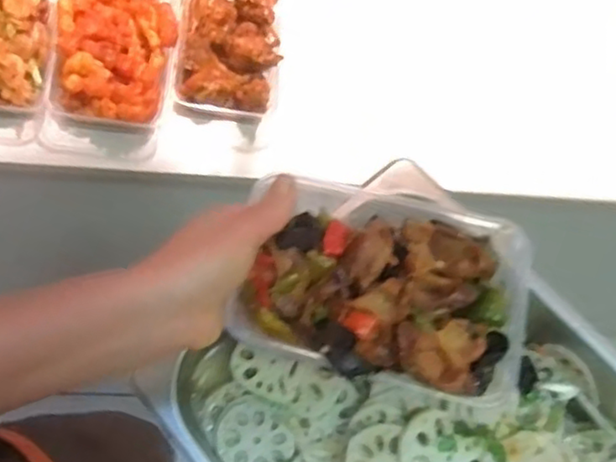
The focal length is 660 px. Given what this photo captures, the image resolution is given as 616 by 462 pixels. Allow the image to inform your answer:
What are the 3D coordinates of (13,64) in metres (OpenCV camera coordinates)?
(-0.272, -0.153, 0.572)

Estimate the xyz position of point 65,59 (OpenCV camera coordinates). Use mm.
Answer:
(-225, -157, 577)

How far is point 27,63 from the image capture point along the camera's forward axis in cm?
58.6

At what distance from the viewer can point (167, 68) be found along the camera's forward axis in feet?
2.042

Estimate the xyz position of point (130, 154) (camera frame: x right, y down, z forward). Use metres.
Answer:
(-0.177, -0.075, 0.625)

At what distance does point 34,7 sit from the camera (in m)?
0.610

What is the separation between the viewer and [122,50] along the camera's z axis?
62.6 centimetres

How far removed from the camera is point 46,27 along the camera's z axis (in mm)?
616

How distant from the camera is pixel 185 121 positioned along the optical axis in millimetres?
635

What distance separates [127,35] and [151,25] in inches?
1.12

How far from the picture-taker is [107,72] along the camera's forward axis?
1.943 feet

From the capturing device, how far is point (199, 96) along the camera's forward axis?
2.049 ft

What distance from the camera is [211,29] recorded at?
2.134 ft
